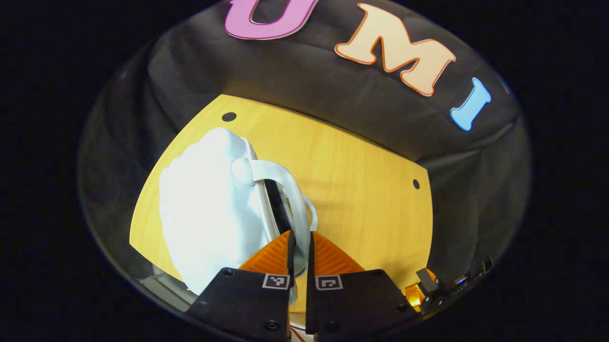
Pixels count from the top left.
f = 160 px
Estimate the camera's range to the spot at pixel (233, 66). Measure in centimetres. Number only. 35.9
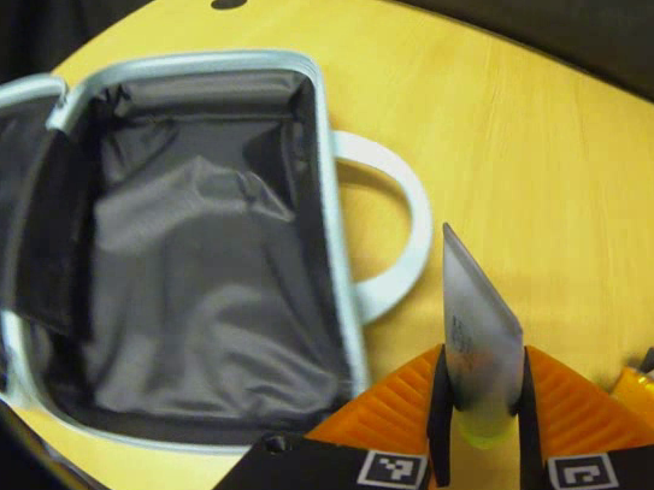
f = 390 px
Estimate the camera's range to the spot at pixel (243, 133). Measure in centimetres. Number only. 32.7
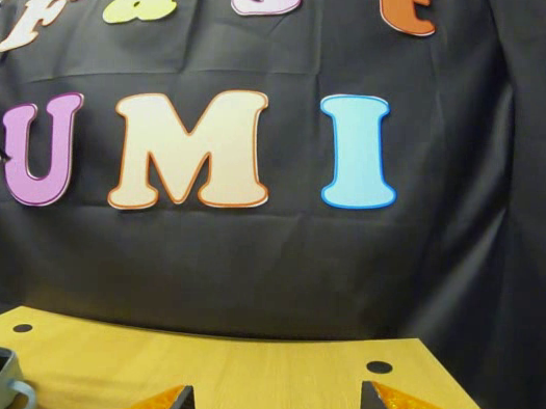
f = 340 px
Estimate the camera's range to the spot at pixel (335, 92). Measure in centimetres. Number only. 81.5
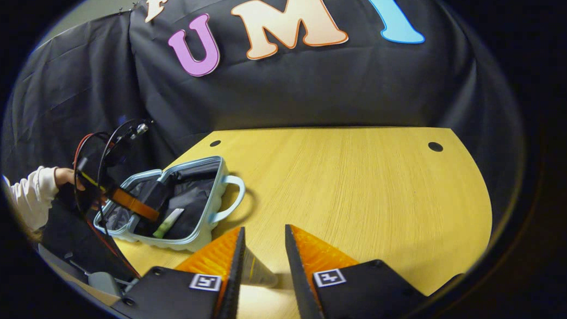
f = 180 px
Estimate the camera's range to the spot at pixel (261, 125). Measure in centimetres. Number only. 76.3
